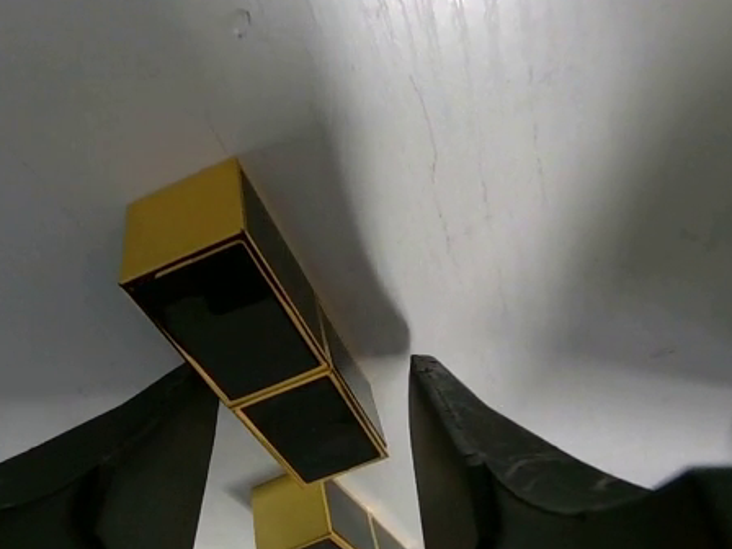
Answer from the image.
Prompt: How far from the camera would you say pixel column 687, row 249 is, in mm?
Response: Estimated at 155 mm.

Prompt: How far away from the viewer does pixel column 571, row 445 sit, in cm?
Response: Depth: 20.3 cm.

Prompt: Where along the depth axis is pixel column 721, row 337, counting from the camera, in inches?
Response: I'd say 7.1 in.

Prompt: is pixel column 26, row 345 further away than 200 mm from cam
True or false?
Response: False.

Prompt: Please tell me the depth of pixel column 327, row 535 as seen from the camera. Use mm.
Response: The camera is 166 mm from pixel column 327, row 535.

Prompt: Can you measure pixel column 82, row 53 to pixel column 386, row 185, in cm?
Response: Around 5.8 cm.

